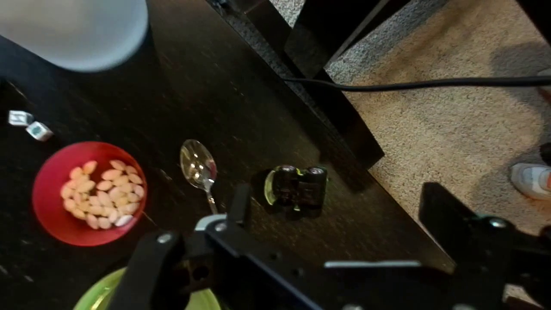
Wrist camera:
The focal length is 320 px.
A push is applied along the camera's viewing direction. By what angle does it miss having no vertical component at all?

79°

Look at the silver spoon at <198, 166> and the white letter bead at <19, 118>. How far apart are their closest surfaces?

7.5in

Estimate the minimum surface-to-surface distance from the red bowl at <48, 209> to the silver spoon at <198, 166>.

1.8in

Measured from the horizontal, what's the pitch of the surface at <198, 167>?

10°

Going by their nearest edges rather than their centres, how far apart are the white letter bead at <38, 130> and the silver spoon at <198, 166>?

6.4in

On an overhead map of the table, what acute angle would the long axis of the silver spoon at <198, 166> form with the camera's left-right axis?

64°

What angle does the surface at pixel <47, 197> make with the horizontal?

71°

